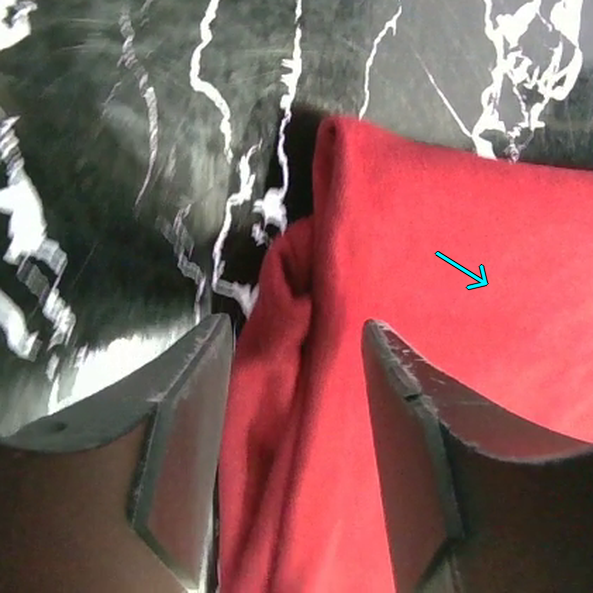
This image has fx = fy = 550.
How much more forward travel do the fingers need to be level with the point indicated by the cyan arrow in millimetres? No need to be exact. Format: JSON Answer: {"estimate_mm": 35}
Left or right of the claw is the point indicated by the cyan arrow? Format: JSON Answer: {"estimate": "right"}
